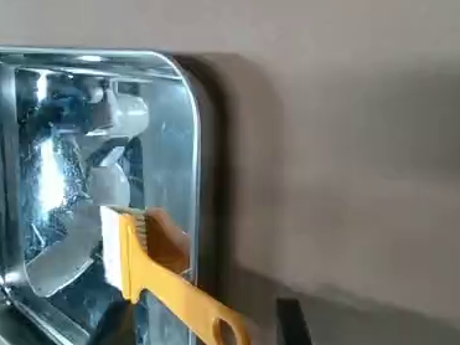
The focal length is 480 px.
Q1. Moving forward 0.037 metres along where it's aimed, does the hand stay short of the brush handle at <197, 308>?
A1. No

